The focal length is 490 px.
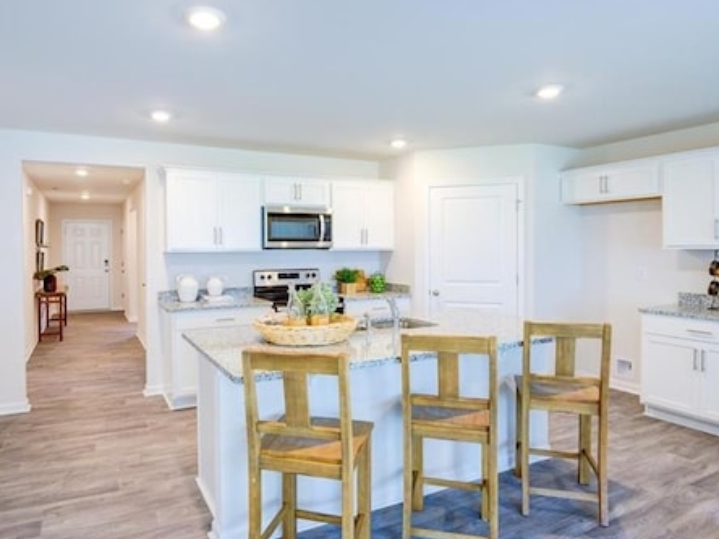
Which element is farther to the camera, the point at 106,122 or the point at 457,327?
the point at 106,122

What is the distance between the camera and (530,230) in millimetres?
4930

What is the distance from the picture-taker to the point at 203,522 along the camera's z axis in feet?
8.41

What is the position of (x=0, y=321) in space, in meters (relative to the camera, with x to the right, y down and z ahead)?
(-3.11, 0.45, 4.04)

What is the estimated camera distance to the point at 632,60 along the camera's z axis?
276 cm

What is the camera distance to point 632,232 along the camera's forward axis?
4921 mm

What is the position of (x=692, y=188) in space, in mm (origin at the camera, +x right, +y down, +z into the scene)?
(2671, -664, 4132)

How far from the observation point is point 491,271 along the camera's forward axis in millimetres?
5077

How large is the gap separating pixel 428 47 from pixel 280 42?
0.76 metres

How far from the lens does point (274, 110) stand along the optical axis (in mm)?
3596

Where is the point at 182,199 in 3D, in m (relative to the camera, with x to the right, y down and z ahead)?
(-1.67, -0.66, 4.46)

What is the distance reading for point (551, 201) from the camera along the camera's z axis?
506 cm

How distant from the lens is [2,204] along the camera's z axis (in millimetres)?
3979

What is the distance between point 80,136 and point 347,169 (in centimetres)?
281

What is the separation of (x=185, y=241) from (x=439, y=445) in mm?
2897

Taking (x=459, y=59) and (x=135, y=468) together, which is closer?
(x=459, y=59)

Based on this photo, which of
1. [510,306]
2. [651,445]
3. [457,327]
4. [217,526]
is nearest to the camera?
[217,526]

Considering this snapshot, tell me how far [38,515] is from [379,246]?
3903mm

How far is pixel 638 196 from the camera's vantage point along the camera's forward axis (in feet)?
14.9

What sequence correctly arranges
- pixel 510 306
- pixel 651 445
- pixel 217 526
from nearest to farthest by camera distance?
pixel 217 526, pixel 651 445, pixel 510 306

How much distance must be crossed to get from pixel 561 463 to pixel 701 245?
7.08 feet

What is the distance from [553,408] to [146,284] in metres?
3.77

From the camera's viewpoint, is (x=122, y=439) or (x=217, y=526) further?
(x=122, y=439)
